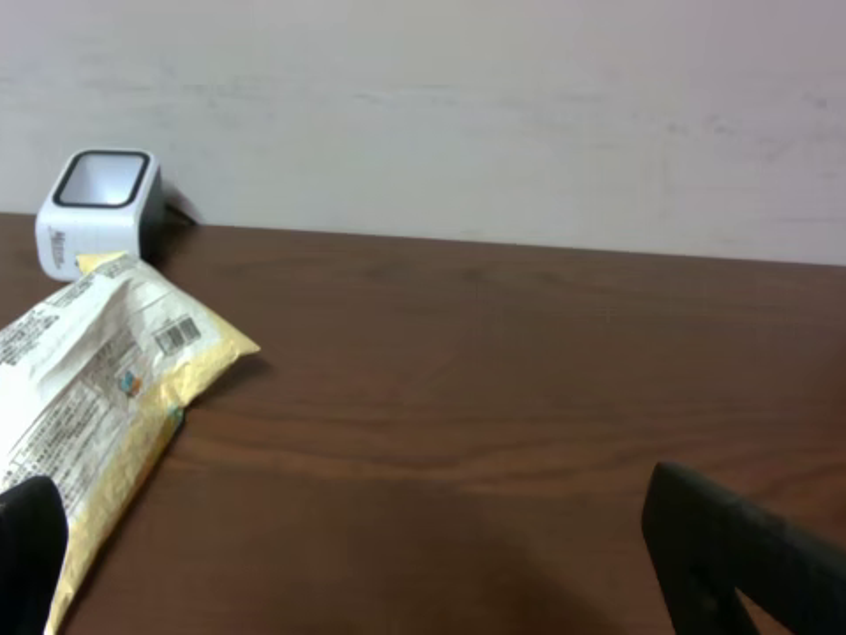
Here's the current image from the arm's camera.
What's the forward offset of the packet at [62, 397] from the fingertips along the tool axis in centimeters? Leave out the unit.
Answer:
16.1
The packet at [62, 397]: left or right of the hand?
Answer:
left
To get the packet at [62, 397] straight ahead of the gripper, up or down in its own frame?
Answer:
down
